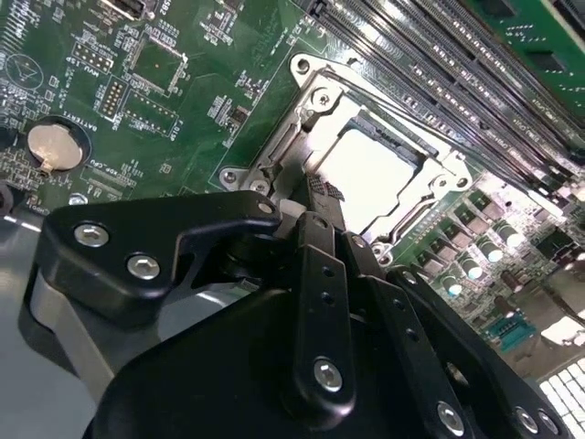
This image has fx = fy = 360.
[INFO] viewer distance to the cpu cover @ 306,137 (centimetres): 14.7
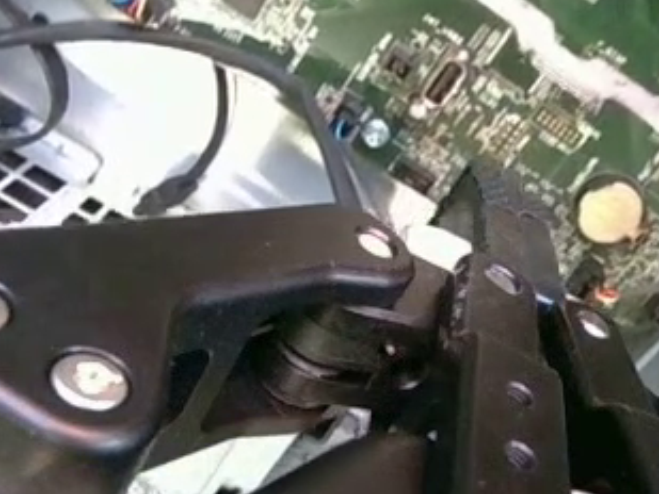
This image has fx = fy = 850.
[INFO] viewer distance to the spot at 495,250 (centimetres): 13.7
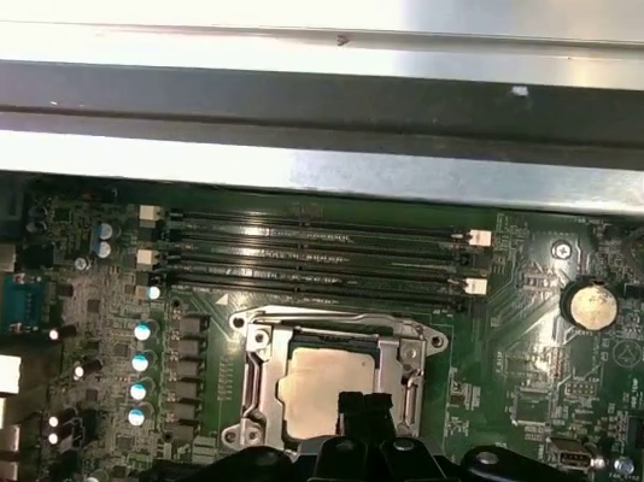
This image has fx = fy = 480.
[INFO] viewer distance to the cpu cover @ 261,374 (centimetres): 22.6
